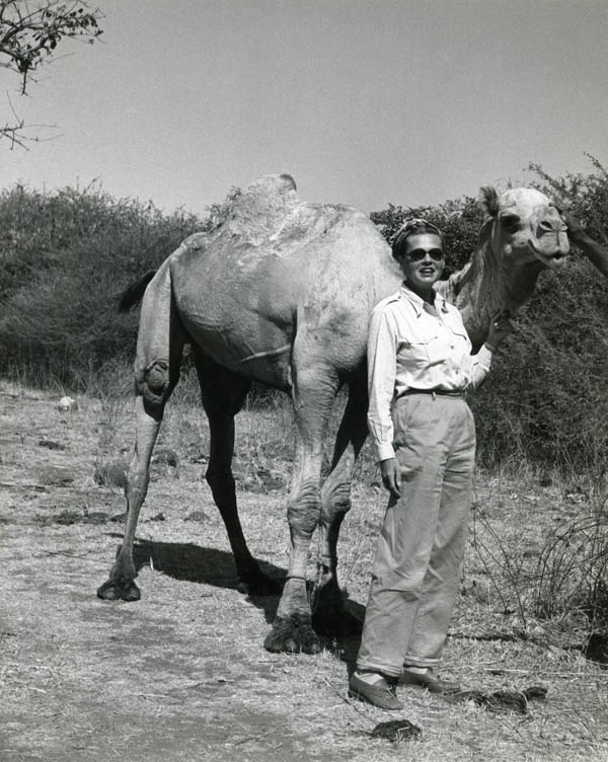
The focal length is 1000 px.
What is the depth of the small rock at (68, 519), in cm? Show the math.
Opposite edges: (55, 517), (82, 519)
Physical size: about 23.0 cm
Apparent size = sqrt((82 - 55)^2 + (519 - 517)^2) = 27 px
Depth = focal length * physical size / apparent size = 1000 * 23.0 / 27 = 851.9 cm
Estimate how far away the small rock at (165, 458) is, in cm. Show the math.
Opposite edges: (153, 454), (179, 459)
Physical size: about 30.4 cm
Apparent size = sqrt((179 - 153)^2 + (459 - 454)^2) = 26 px
Depth = focal length * physical size / apparent size = 1000 * 30.4 / 26 = 1169.2 cm
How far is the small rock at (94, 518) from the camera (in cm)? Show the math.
Opposite edges: (83, 517), (108, 518)
Physical size: about 22.3 cm
Apparent size = sqrt((108 - 83)^2 + (518 - 517)^2) = 25 px
Depth = focal length * physical size / apparent size = 1000 * 22.3 / 25 = 892.0 cm
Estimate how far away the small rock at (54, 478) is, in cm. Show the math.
Opposite edges: (39, 475), (74, 479)
Physical size: about 36.8 cm
Apparent size = sqrt((74 - 39)^2 + (479 - 475)^2) = 35 px
Depth = focal length * physical size / apparent size = 1000 * 36.8 / 35 = 1051.4 cm
